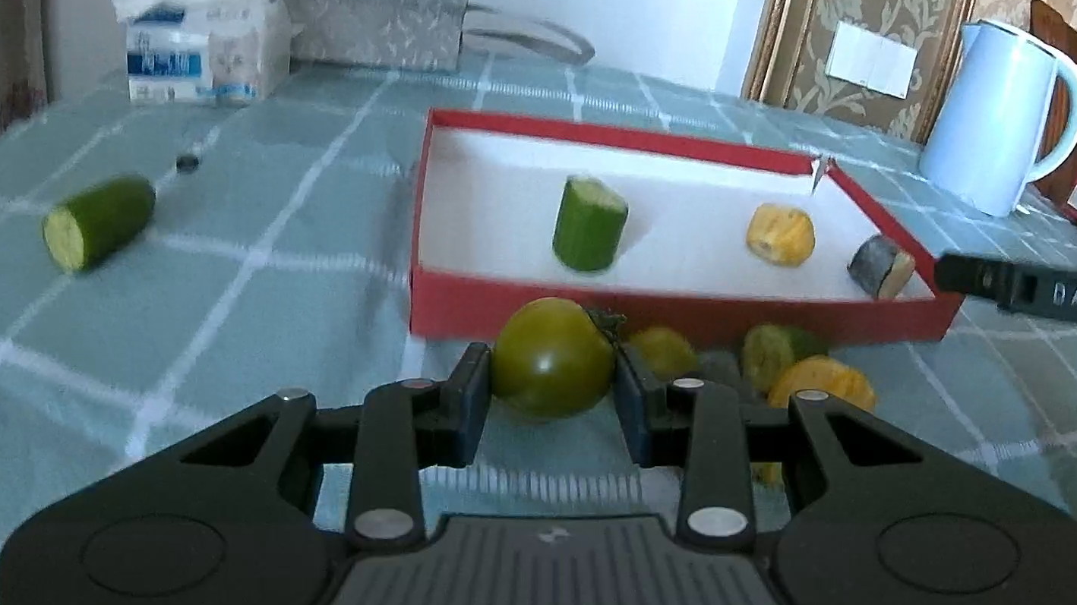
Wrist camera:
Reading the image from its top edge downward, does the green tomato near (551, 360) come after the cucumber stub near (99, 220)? Yes.
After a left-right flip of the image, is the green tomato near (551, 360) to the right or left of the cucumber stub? Left.
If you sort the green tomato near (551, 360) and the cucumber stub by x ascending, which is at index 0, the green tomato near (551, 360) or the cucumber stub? The cucumber stub.
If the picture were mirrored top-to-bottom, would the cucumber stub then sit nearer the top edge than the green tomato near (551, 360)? No.
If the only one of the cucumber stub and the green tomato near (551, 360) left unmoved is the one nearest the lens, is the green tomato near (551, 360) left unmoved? Yes.
